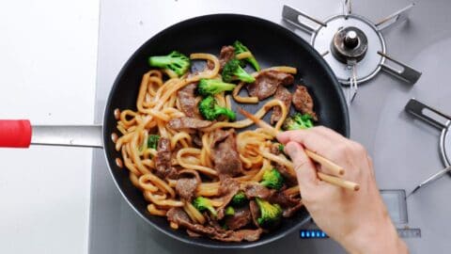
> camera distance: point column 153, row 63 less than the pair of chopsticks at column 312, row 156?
No
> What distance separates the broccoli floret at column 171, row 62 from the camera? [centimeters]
100.4 centimeters
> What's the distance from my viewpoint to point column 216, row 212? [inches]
37.6 inches
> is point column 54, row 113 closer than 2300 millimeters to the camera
Yes
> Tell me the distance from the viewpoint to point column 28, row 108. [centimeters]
103.5 centimeters
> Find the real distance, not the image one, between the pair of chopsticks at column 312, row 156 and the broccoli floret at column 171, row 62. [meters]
0.265 meters
